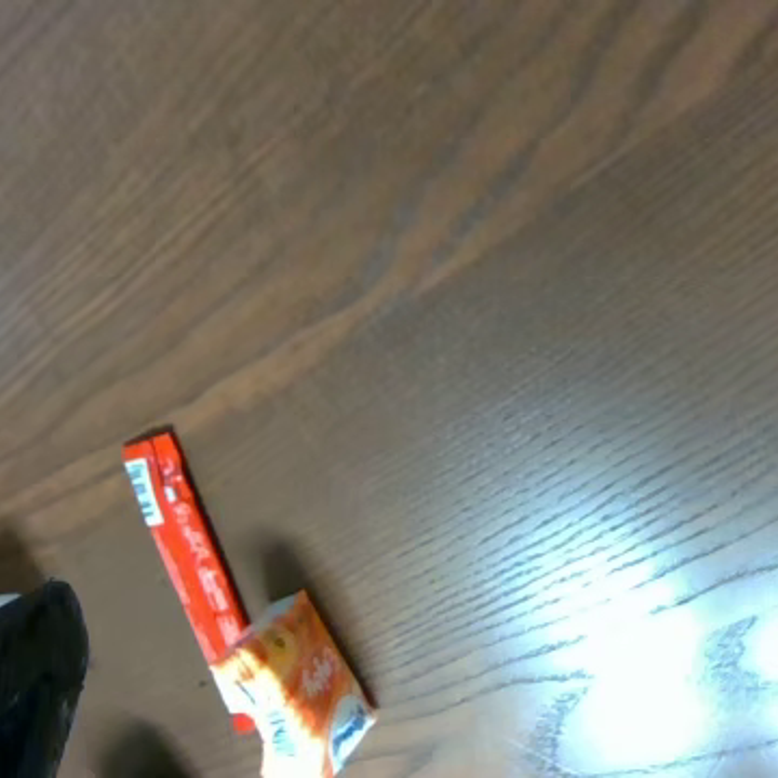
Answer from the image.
1. Determine if the end effector, advanced 9 cm along its pointing direction, would still be short of the small crinkled packet @ column 286, row 679.
Yes
2. wrist view, how much up or down to line the jaws with the small crinkled packet @ column 286, row 679? Answer in cm. Roughly is fine.
I'd say 17 cm down.
3. Sideways distance, fingertips to the red packet @ column 169, row 506? Answer in cm. Roughly is fine.
Should be 13 cm to the left.
4. teleop check: sideways distance from claw to the small crinkled packet @ column 286, row 679? Answer in cm. Roughly is fine.
Maybe 6 cm to the left.
